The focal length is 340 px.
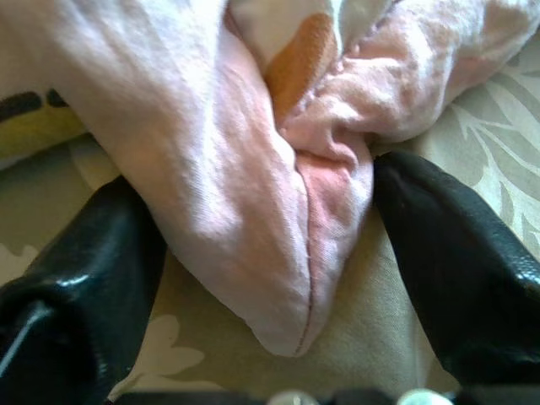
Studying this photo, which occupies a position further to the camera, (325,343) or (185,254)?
(325,343)

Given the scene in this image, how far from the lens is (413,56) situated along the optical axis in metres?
0.079

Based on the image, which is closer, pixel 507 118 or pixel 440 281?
pixel 440 281

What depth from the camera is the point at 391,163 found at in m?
0.088

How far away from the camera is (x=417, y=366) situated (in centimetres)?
9.3

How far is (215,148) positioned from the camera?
2.58 inches

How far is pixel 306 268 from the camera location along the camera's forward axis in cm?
7.6

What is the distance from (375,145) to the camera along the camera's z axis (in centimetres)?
9.5

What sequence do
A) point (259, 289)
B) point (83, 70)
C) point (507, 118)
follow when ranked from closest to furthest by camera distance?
point (83, 70)
point (259, 289)
point (507, 118)

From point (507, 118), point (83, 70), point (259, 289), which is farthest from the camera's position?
point (507, 118)

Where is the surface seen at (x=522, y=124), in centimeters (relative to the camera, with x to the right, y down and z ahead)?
(9.1, -2.7, 11.8)

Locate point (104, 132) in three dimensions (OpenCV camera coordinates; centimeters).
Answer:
(-2.8, -1.2, 5.9)

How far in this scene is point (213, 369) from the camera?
9.2cm

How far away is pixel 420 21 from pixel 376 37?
0.012 m

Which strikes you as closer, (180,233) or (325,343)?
(180,233)

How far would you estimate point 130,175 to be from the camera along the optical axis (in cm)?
6.2

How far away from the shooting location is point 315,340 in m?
0.093

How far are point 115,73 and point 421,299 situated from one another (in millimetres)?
76

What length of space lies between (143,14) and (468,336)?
8.0cm

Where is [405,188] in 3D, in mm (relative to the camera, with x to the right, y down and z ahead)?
(33, -3, 79)

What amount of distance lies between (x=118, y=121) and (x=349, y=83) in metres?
0.050
